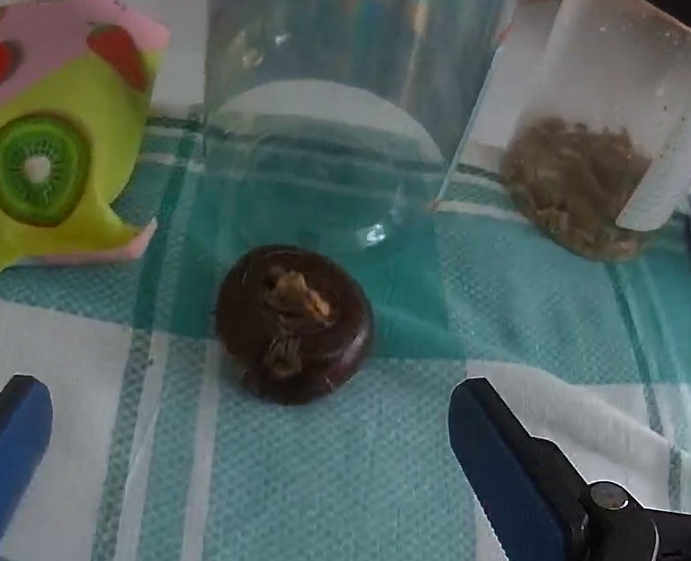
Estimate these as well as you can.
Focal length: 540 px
How far is pixel <645, 301> from me, looking through this camera in cm? A rough figure will do. approx. 20 centimetres
What depth does the camera see pixel <680, 227> at in cm? A rough figure will do. approx. 24 centimetres
I want to know how far pixel <434, 119> is from the camera. (Unit: cm) A rough figure will do. approx. 15 centimetres
